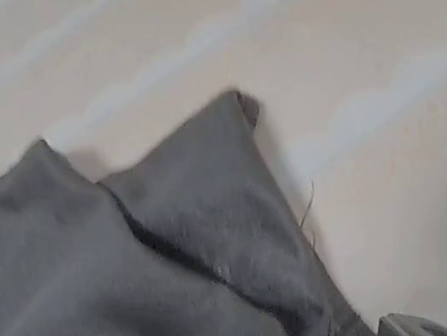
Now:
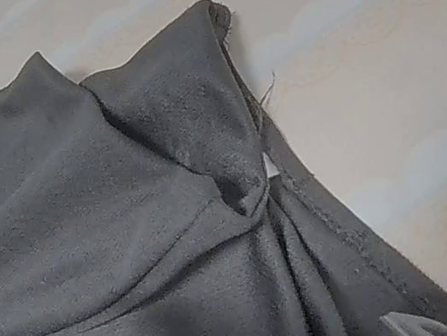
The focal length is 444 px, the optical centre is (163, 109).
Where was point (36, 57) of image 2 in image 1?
[39, 142]
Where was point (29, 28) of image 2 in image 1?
[21, 94]
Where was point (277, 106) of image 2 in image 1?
[318, 225]
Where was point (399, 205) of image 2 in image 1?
out of view
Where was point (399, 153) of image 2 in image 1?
out of view
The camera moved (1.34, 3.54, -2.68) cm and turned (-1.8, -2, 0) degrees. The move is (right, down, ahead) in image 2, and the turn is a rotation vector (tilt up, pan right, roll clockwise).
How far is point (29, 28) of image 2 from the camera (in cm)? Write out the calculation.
Match in image 1: (21, 94)
Lens distortion: too large to triangulate
Depth by eye ≈ 27.7 cm
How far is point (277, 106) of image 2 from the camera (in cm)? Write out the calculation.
Match in image 1: (318, 225)
Lens distortion: too large to triangulate
Depth by eye ≈ 16.8 cm
